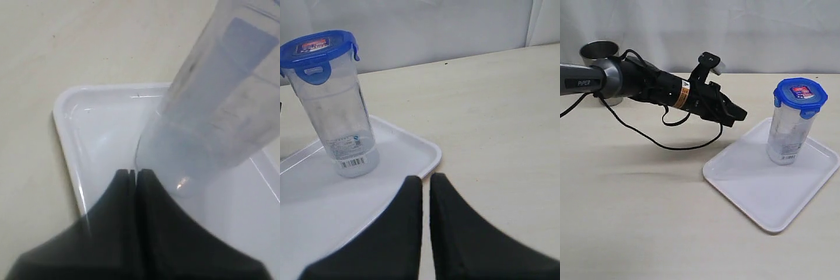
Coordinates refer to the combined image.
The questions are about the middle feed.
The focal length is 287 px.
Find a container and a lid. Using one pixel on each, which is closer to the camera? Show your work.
Container: pixel (342, 122), depth: about 31.7 cm
Lid: pixel (312, 47), depth: about 27.9 cm
Comparison: 27.9 < 31.7
Closer: lid
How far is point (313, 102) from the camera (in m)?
0.291
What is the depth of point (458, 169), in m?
0.373
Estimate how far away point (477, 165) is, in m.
0.374
